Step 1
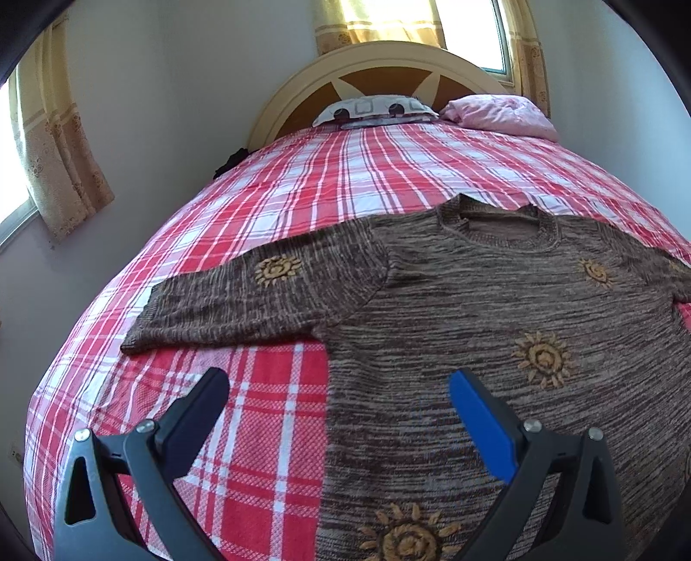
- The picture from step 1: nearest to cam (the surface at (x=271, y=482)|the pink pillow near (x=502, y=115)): The surface at (x=271, y=482)
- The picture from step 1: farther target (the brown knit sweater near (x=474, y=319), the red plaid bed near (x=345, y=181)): The red plaid bed
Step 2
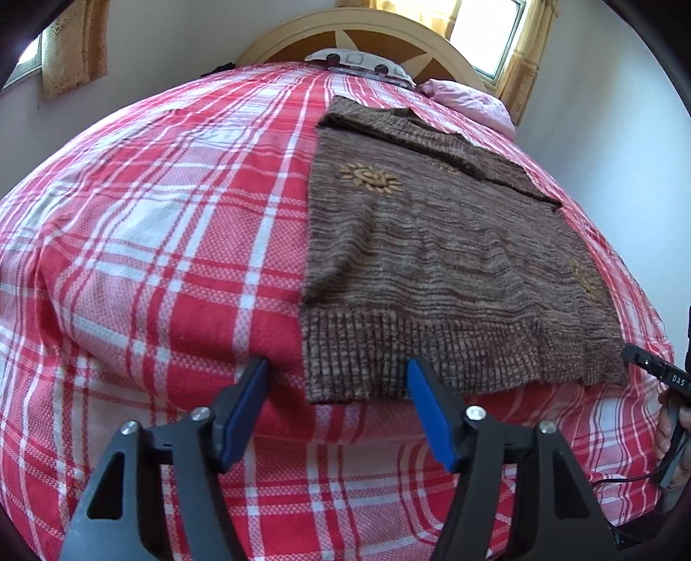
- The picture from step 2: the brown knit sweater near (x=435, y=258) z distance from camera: 15.9 centimetres
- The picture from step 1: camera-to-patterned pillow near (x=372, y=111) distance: 107.4 centimetres
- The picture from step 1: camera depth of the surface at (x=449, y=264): 24.7 centimetres
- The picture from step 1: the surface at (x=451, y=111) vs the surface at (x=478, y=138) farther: The surface at (x=451, y=111)
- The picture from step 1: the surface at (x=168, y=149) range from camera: 130.5 centimetres
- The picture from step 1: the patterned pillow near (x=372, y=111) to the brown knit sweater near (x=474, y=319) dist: 128.1 centimetres
